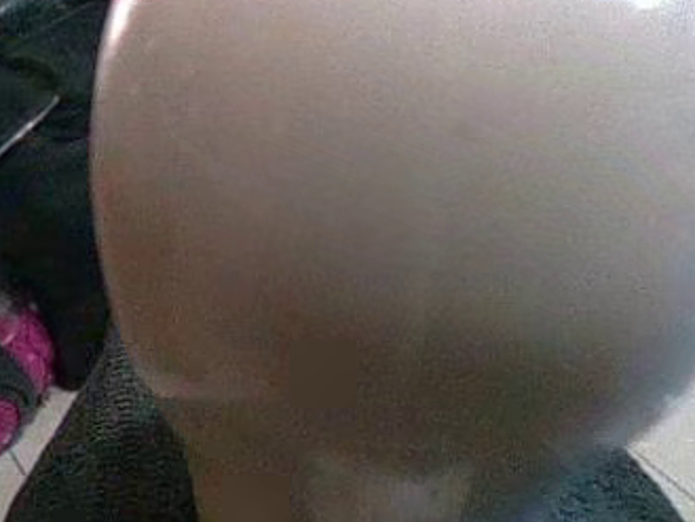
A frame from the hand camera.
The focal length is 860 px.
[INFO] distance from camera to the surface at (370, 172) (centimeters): 5
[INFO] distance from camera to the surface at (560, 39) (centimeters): 5
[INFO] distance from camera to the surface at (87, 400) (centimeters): 7
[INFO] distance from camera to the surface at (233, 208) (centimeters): 5
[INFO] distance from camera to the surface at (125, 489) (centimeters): 6
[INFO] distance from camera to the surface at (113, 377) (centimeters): 7
